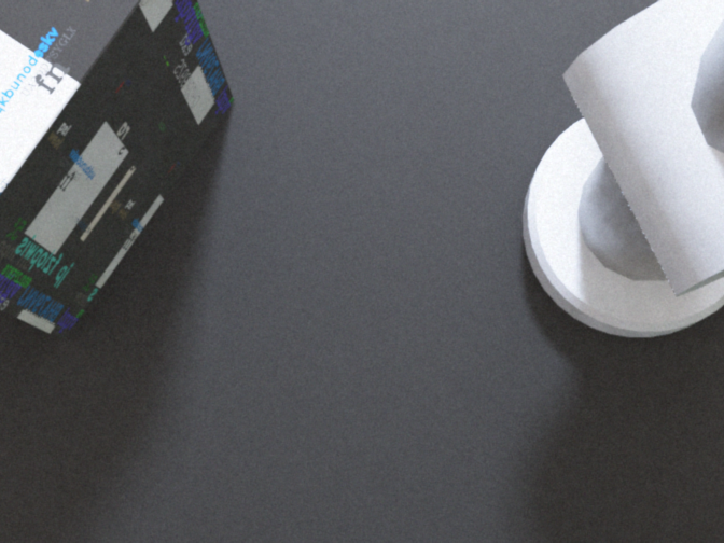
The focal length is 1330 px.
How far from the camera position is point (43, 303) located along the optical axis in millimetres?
683

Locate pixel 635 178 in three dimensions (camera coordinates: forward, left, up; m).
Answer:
(0.551, -0.112, 0.038)

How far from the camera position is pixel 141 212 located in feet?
2.442

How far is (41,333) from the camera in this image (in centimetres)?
75.7

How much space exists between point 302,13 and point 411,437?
0.257 meters

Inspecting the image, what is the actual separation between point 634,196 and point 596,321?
0.181 metres

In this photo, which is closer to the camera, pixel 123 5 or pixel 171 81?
pixel 123 5

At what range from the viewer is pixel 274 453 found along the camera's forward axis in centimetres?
74.5

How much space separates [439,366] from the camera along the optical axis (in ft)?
2.465

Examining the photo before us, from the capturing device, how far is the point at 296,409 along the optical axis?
2.455ft

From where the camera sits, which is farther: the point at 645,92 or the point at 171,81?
the point at 171,81

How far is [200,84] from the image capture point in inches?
27.63

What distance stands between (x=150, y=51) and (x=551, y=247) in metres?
0.249

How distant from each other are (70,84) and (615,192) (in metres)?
0.254

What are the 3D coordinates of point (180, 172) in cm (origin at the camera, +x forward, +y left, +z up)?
(76.7, 10.5, 5.7)

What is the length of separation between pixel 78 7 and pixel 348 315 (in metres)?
0.266

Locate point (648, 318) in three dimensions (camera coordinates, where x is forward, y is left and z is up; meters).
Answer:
(0.719, -0.154, -0.025)

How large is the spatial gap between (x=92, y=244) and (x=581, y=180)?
0.266 meters

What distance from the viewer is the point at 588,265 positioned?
0.724 m

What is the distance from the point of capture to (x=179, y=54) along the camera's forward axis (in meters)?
0.642
